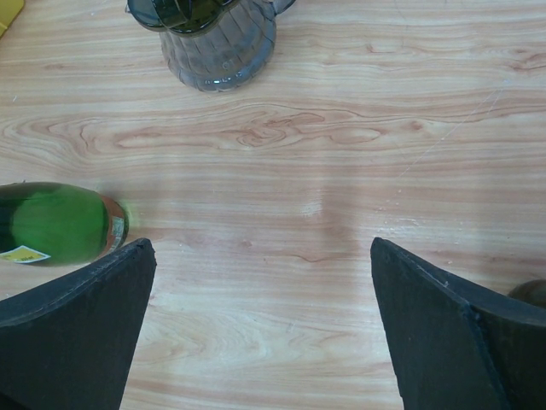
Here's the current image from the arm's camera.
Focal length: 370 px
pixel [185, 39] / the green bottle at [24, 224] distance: 176 mm
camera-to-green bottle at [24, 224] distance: 237 mm
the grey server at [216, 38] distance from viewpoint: 282 mm
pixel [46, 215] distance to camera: 251 mm
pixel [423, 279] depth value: 100 mm
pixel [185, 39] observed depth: 278 mm
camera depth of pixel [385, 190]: 322 mm
